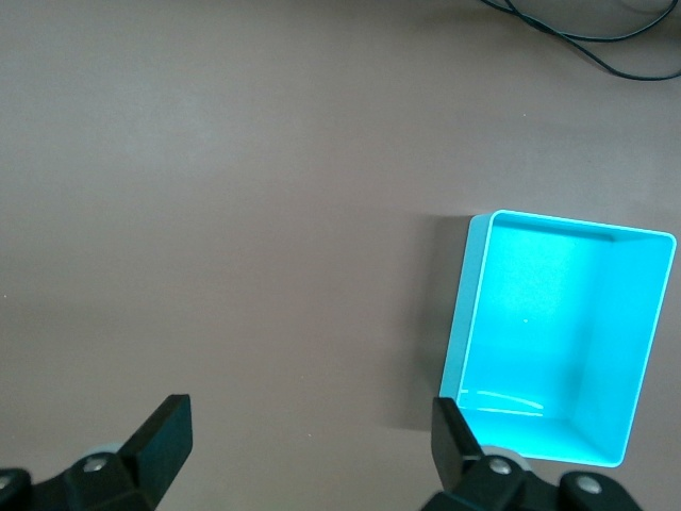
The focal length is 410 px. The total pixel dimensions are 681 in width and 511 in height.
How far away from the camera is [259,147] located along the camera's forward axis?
22.89 inches

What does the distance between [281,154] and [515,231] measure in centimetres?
35.8

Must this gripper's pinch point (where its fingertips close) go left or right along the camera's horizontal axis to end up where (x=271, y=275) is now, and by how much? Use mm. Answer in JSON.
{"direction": "left", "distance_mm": 94}

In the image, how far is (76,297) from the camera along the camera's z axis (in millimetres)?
603

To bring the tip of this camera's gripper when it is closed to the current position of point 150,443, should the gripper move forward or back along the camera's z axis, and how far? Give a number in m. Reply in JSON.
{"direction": "back", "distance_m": 0.046}

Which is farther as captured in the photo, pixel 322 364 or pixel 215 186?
pixel 322 364

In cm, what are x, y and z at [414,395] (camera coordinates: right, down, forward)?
(11.0, 21.4, 63.5)

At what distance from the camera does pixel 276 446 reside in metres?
0.641

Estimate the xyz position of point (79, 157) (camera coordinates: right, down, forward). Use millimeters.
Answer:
(-374, -142, 578)

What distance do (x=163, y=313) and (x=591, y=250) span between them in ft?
2.114

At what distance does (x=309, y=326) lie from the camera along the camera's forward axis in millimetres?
617

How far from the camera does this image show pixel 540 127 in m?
0.586

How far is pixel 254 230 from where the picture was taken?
0.597 metres

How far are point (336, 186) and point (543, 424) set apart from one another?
47.8 cm

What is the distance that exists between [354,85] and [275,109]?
0.381 ft

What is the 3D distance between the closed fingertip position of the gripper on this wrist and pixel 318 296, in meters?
0.448

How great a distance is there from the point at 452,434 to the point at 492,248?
52.5 cm

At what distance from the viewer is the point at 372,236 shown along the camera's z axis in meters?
0.602

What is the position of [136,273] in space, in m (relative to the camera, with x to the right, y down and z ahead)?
(-0.303, 0.023, 0.601)

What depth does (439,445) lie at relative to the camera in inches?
5.31

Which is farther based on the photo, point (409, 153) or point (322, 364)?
point (322, 364)

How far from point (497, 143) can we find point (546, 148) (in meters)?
0.072

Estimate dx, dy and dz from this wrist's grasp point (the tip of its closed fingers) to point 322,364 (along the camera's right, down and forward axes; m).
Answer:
(-0.020, 0.103, 0.461)

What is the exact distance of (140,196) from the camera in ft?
1.925
